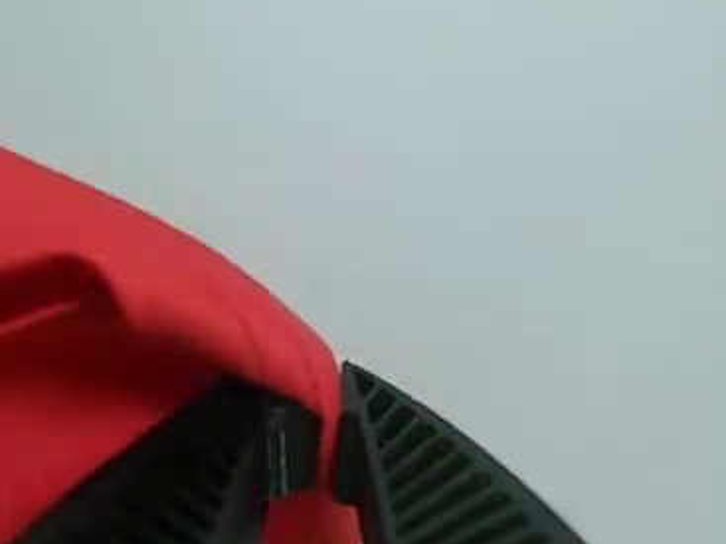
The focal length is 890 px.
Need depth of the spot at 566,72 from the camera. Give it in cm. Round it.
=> approx. 28 cm
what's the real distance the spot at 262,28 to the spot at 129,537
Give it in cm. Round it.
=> approx. 20 cm
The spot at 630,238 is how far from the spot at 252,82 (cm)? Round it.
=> approx. 14 cm
